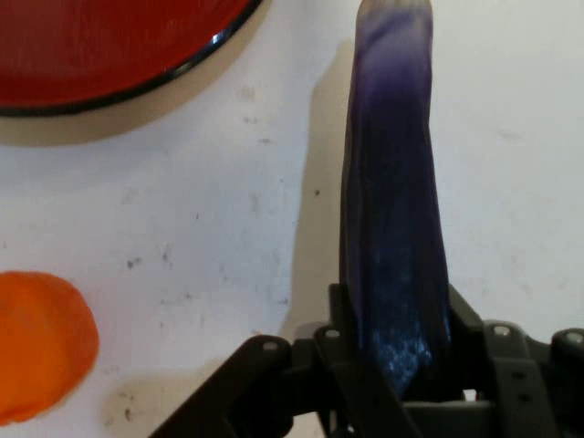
Give me the range from the camera to the red plate at 92,65. 10.5 inches
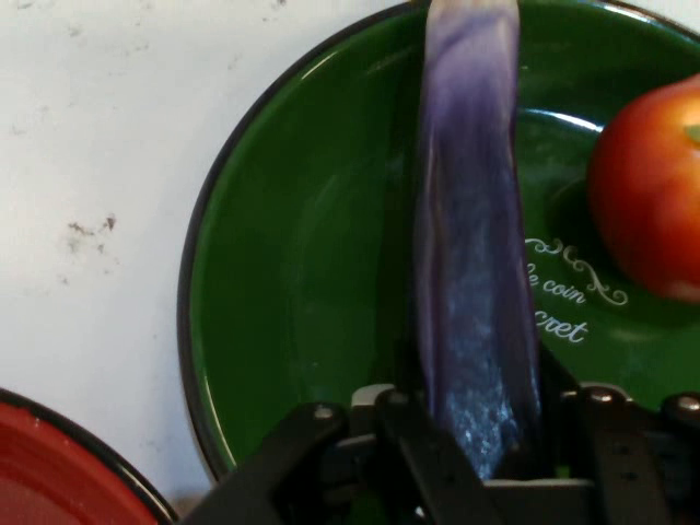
Give me the range from the camera to the red plate at 55,464. 7.5 inches
